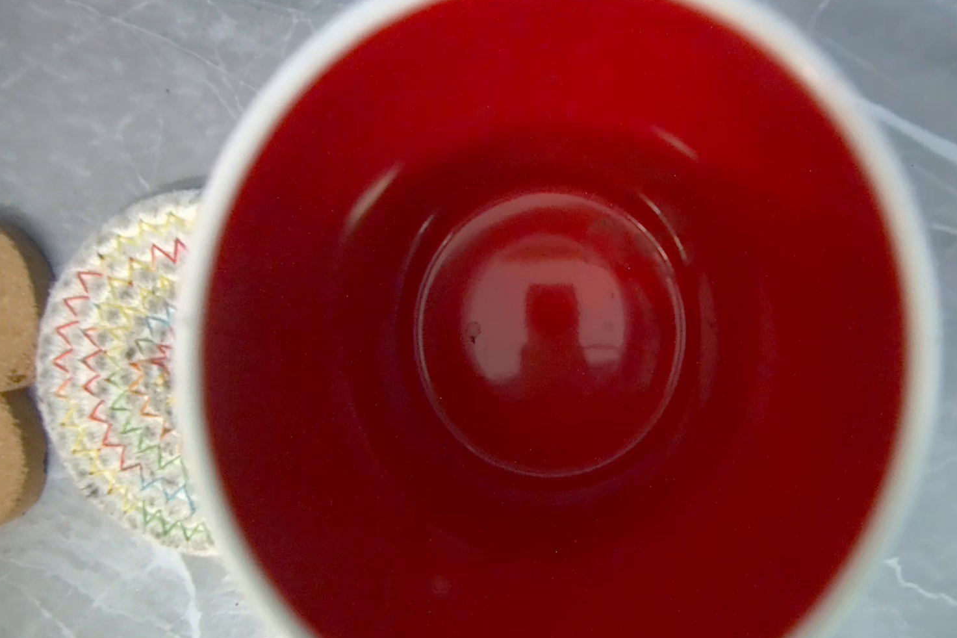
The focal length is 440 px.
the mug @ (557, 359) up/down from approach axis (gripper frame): Up 2.7 cm.
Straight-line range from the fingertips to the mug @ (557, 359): 5.2 cm.
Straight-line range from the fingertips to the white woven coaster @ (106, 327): 14.7 cm.
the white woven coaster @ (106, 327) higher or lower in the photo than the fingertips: Higher.
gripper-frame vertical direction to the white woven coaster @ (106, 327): Up.
